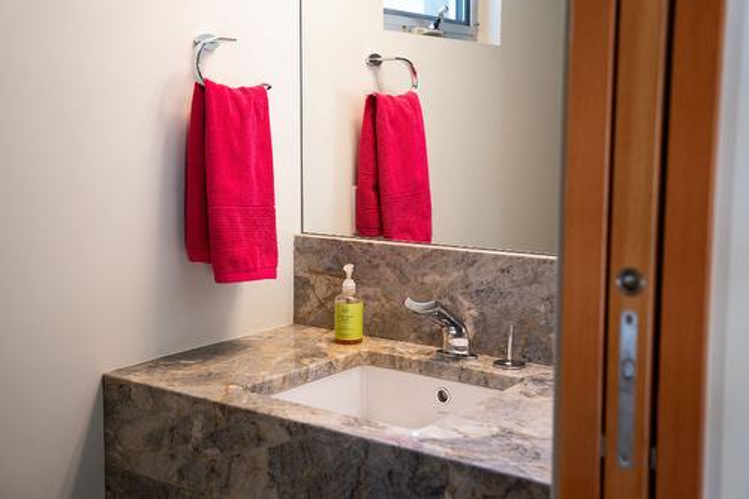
What's the camera depth reading for the soap dispenser bottle?
[A] 1.4m
[B] 2.6m
=> B
What's the camera depth reading for the point at (307,236)?
[A] 1.6m
[B] 0.9m
[C] 4.9m
[D] 2.8m
=> D
quick q: the point at (108,114) farther from cam than the point at (677,50)?
[A] No
[B] Yes
=> B
Could you work out the distance between the point at (677,50) and the soap dispenser bottle at (349,312)?
[A] 1.2m
[B] 2.1m
[C] 0.4m
[D] 0.7m
=> A
Not the pixel distance, the real one: how far is the point at (108,114) from the point at (307,236)?
[A] 3.2m
[B] 1.8m
[C] 0.6m
[D] 1.1m
=> C
Could you estimate how far the point at (321,270) is from the camera?
[A] 2.8m
[B] 1.8m
=> A
